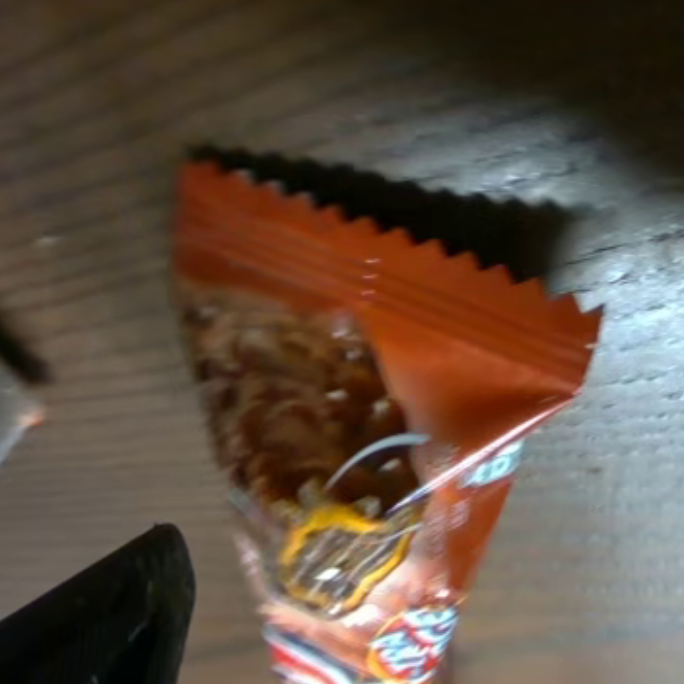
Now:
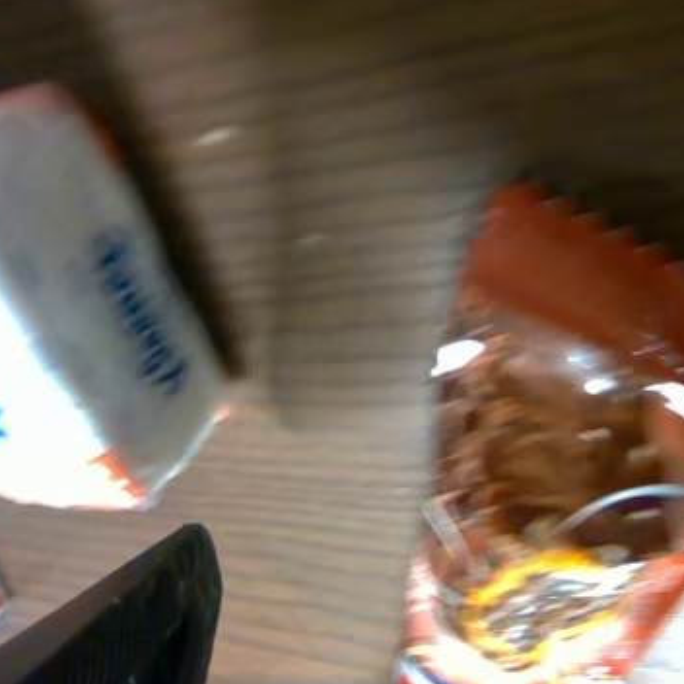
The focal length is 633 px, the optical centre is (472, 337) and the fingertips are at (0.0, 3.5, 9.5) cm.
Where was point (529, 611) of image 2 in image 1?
[325, 564]
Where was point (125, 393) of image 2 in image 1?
out of view
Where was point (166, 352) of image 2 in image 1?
out of view
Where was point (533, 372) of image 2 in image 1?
[269, 343]
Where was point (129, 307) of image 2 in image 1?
out of view
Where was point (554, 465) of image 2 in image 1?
[311, 428]
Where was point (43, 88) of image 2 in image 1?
out of view
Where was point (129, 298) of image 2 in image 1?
out of view
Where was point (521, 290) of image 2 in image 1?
[234, 263]
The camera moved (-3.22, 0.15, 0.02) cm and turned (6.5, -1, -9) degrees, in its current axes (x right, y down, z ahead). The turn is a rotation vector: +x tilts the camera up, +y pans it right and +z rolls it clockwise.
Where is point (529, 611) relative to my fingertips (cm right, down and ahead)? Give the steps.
Match in image 1: (325, 564)
Lens distortion: small
With the camera's turn undone = (325, 564) rotated by (-6.5, 1, 9) degrees = (289, 621)
Parallax in x = 289 − 529 = -240 px
Pixels from centre = 289 − 472 = -183 px
Depth = (focal length × move right − pixels from centre × move ahead) / parallax = (633 × (-3.22) − (-183) × 0.02) / (-240) = (-2038.26 − (-3.66)) / (-240) = -2034.6 / (-240) = 8.5 cm
Right of the camera = (x − centre x) × depth / focal length = (529 − 472) × 8.5 / 633 = 0.8 cm
Down from the camera = (y − centre y) × depth / focal length = (611 − 337) × 8.5 / 633 = 3.7 cm
Offset = (right, down, depth) − fingertips = (0.8, 3.7, 8.5) − (0.0, 3.5, 9.5) = (0.8, 0.2, -1.0) cm
Between the fingers? yes
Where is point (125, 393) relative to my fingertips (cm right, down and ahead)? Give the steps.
Match in image 1: out of view, so can't triangulate
Depth ≈ 8.2 cm
Right of the camera = (x − centre x) × depth / focal length = (125 − 472) × 8.2 / 633 = -4.5 cm
Down from the camera = (y − centre y) × depth / focal length = (393 − 337) × 8.2 / 633 = 0.7 cm
Offset = (right, down, depth) − fingertips = (-4.5, 0.7, 8.2) − (0.0, 3.5, 9.5) = (-4.5, -2.8, -1.3) cm
Between the fingers? no
